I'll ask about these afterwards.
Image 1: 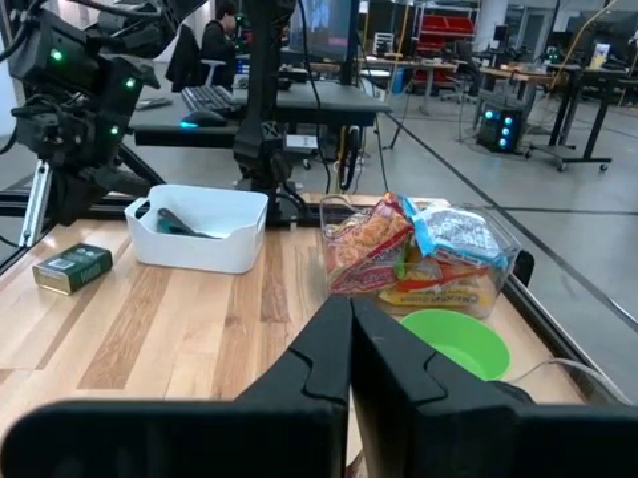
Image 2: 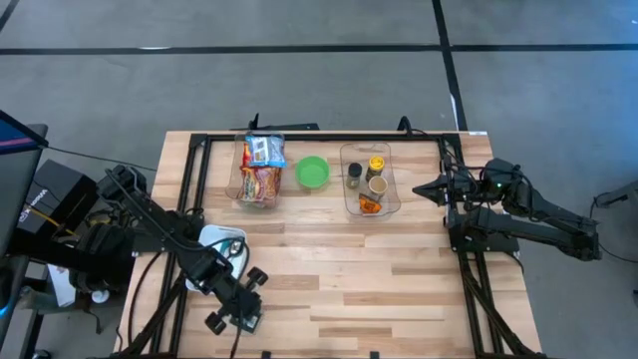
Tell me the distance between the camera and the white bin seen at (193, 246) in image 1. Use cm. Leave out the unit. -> 62
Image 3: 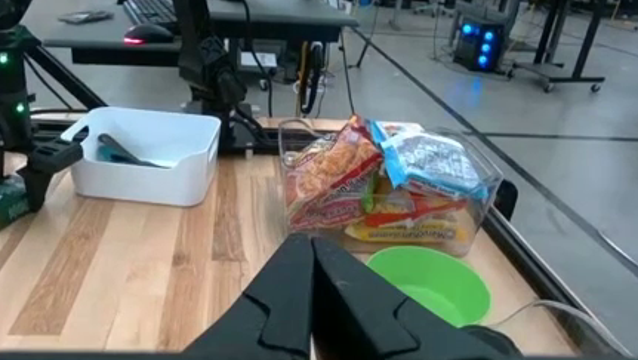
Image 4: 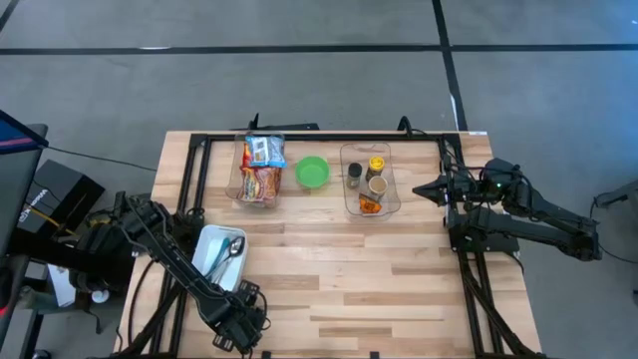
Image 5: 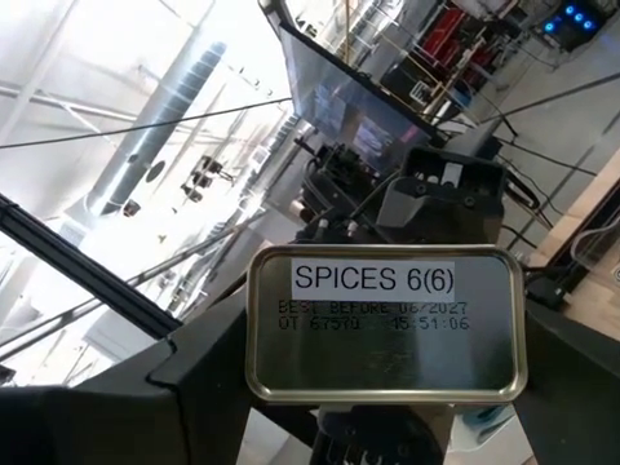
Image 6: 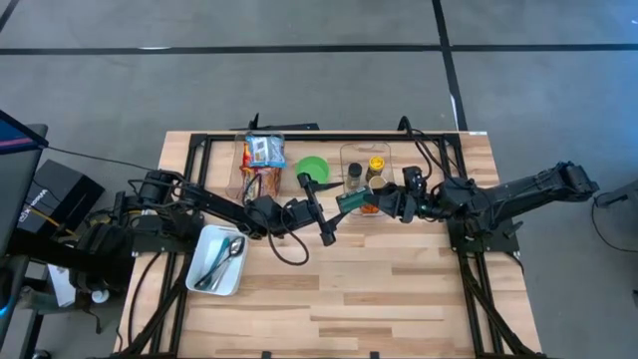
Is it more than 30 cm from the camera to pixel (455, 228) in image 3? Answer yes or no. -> Yes
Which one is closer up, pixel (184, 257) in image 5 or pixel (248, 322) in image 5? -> pixel (248, 322) in image 5
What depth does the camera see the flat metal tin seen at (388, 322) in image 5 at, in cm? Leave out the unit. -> 9
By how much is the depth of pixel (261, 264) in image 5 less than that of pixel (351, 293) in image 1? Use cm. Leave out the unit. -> 49
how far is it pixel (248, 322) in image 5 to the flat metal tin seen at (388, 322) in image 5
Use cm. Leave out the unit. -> 3
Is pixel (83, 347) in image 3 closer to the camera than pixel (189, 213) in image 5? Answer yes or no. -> Yes
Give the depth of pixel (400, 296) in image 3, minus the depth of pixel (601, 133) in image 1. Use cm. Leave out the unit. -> -540
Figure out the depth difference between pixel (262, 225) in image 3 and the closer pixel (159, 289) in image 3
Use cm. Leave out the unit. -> 13
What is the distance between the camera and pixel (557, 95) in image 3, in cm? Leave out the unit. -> 459
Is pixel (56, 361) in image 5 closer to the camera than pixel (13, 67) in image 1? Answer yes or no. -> No
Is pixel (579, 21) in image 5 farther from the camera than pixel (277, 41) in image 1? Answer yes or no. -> Yes
